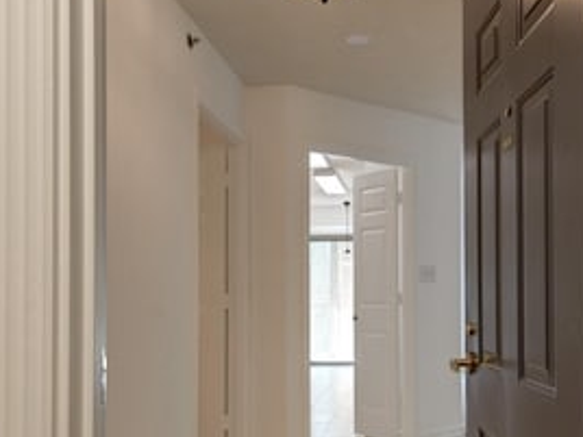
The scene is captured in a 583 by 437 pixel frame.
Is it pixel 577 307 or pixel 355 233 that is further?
pixel 355 233

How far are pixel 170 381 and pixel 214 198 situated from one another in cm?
177

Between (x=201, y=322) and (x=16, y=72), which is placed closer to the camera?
(x=16, y=72)

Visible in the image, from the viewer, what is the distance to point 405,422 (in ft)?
19.7

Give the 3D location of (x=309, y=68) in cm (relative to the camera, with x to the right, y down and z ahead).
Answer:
(10, -89, 474)

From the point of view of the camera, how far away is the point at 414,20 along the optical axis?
3.93 metres

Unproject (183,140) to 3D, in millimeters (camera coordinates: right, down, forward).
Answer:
(-532, -380, 3785)

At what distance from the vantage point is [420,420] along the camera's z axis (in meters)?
6.00

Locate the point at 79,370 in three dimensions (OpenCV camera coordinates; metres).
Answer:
(-0.30, 0.22, 1.07)

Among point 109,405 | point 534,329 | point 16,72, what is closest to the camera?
point 16,72

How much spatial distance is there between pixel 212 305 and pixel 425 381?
2.01m

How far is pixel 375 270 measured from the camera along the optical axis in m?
6.34

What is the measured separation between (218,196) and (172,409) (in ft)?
5.97

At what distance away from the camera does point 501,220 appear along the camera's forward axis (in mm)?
1948

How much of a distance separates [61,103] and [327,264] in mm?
12390

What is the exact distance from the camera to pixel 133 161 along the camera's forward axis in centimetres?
304

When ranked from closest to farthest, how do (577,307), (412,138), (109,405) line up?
1. (577,307)
2. (109,405)
3. (412,138)

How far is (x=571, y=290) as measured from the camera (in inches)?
56.1

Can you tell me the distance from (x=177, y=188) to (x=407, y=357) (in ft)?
9.69

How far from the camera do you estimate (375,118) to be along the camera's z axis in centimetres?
576

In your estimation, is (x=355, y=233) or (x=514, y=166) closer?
(x=514, y=166)

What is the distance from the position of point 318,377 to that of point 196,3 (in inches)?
332

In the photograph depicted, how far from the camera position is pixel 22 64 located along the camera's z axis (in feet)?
3.47
